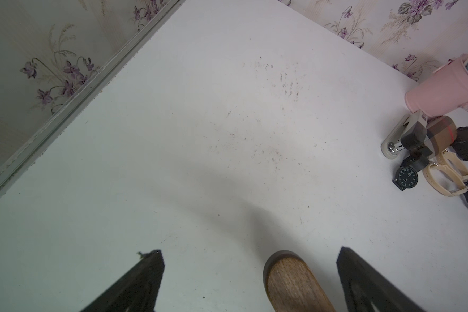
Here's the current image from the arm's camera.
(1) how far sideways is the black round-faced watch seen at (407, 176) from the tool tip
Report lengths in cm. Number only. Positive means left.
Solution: -31.1
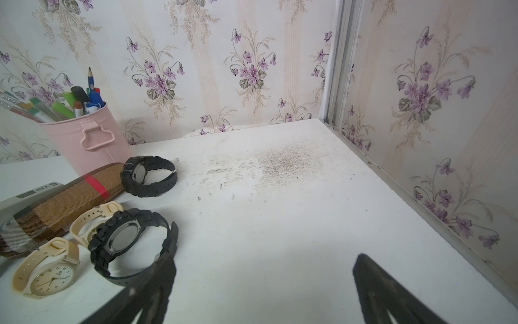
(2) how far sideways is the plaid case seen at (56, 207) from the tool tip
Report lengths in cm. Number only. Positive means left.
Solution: 27.9
